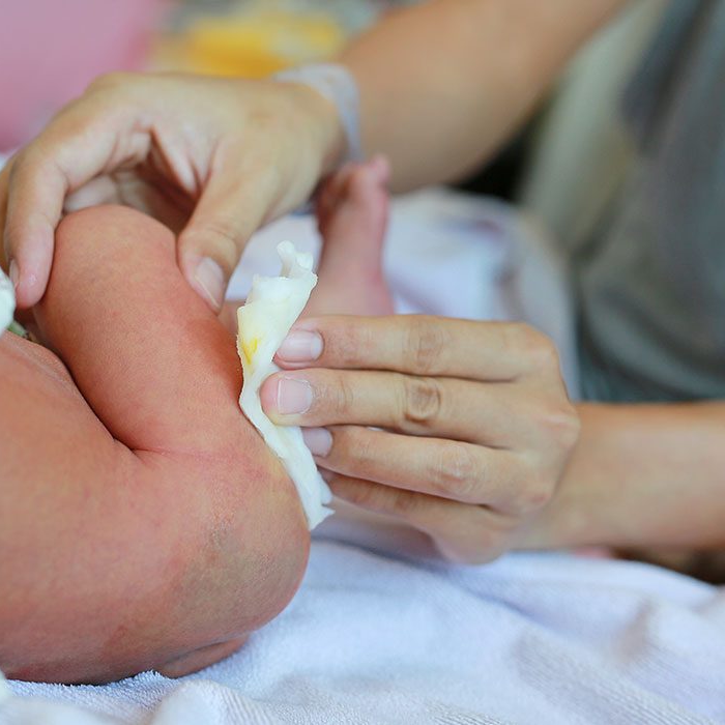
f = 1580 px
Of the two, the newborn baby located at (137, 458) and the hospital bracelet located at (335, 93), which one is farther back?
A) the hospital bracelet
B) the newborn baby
A)
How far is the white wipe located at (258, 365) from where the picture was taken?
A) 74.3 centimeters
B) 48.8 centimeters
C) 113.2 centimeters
B)
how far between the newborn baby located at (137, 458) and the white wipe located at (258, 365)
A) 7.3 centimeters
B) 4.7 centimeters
B)
